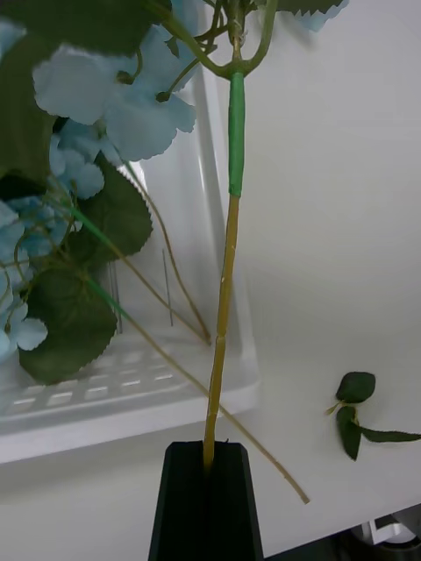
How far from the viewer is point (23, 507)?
11.37 inches

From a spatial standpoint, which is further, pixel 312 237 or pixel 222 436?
pixel 312 237

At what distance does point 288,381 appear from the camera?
0.361 m

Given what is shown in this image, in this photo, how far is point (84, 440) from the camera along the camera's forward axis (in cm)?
19.9

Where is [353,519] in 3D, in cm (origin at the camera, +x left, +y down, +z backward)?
(-15.4, 25.4, -36.0)

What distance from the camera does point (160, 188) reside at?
341mm

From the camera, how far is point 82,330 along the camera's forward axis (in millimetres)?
291

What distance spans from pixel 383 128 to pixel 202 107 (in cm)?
24.5

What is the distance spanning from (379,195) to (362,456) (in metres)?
0.303

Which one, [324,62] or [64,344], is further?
[324,62]

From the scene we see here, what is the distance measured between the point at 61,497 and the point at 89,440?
14.8 centimetres

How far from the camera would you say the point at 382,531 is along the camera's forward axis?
368 millimetres

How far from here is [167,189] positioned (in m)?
0.343

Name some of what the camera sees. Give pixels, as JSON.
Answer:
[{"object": "blue flower", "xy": [114, 95]}]

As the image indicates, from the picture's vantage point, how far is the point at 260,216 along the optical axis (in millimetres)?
375

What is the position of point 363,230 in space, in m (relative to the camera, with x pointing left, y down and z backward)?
(-0.184, -0.060, -0.407)

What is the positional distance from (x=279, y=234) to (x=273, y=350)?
12.6 cm

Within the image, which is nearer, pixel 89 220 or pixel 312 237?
pixel 89 220
